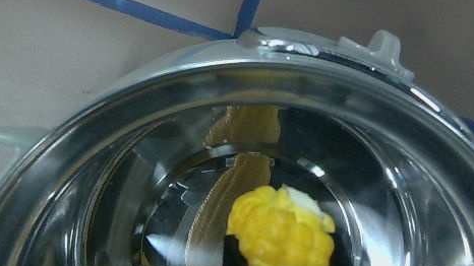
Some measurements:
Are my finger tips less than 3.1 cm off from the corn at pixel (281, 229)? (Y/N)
Y
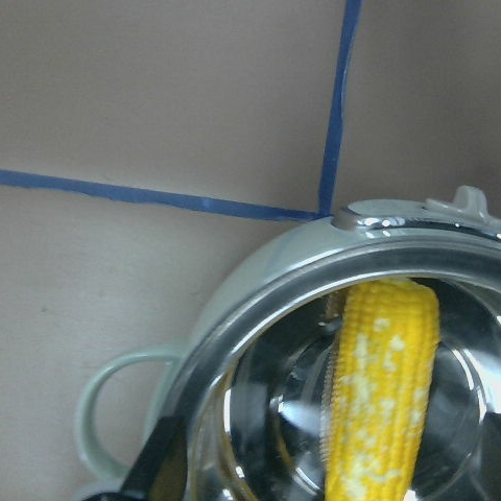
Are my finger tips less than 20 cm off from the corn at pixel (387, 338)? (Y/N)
Y
